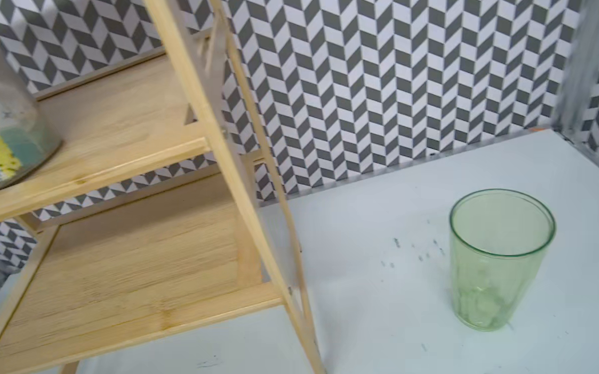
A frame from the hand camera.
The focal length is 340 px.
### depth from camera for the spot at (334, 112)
about 591 millimeters

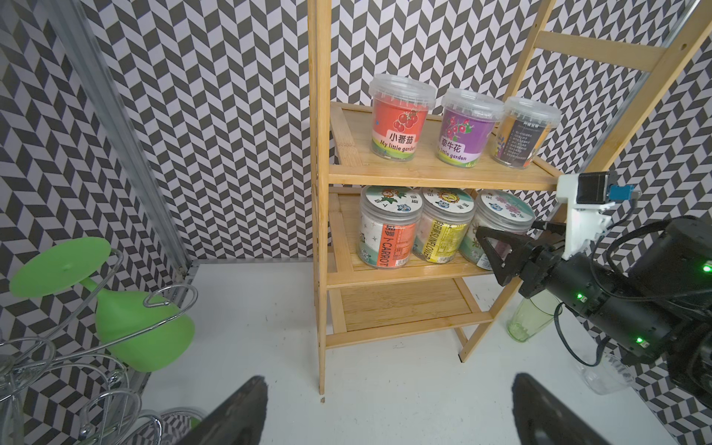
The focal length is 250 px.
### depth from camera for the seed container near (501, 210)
about 353 millimeters

